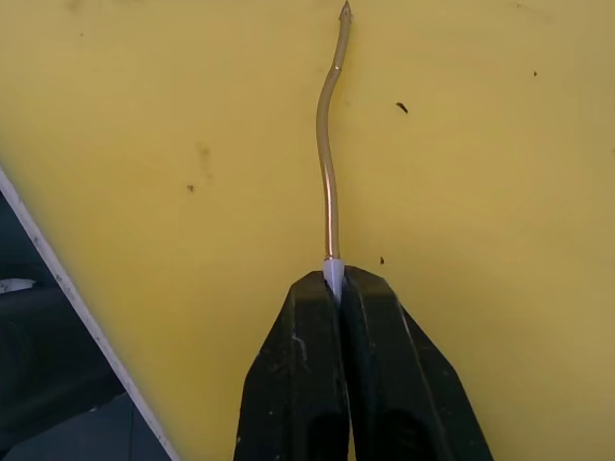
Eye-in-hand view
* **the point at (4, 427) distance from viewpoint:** 0.23 meters
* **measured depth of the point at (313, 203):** 0.12 meters
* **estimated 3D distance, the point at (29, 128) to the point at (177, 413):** 0.10 meters
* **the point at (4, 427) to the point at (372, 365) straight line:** 0.27 meters
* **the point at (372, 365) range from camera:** 0.07 meters
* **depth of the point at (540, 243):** 0.12 meters
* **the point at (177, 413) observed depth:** 0.10 meters
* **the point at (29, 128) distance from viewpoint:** 0.13 meters
